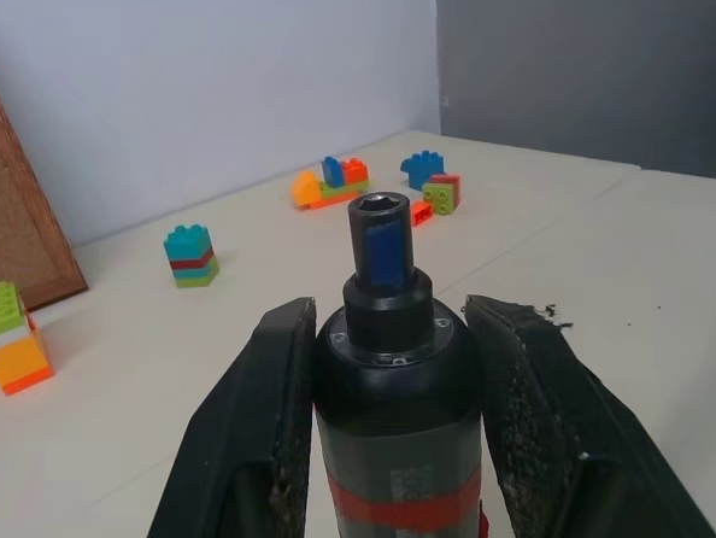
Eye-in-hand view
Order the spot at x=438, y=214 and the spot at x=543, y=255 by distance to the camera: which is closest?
spot at x=543, y=255
